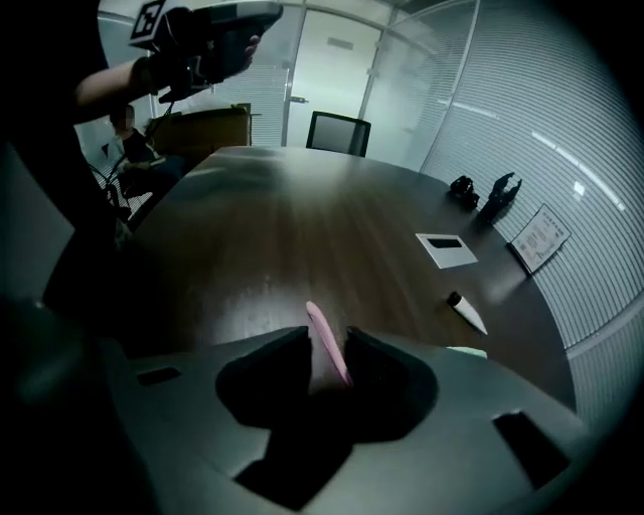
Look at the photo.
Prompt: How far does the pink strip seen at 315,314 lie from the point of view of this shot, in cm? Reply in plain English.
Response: The pink strip seen at 315,314 sits 13.5 centimetres from the camera.

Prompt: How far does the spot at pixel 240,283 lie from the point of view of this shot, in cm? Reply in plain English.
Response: The spot at pixel 240,283 sits 14.5 centimetres from the camera.

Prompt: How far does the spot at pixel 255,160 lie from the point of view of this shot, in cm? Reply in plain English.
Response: The spot at pixel 255,160 sits 37.9 centimetres from the camera.

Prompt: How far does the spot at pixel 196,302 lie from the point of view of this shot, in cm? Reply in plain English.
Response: The spot at pixel 196,302 sits 12.1 centimetres from the camera.

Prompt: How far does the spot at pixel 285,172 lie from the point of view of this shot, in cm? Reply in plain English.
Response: The spot at pixel 285,172 sits 34.4 centimetres from the camera.

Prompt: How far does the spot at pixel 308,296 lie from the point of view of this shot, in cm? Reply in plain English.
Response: The spot at pixel 308,296 sits 15.0 centimetres from the camera.

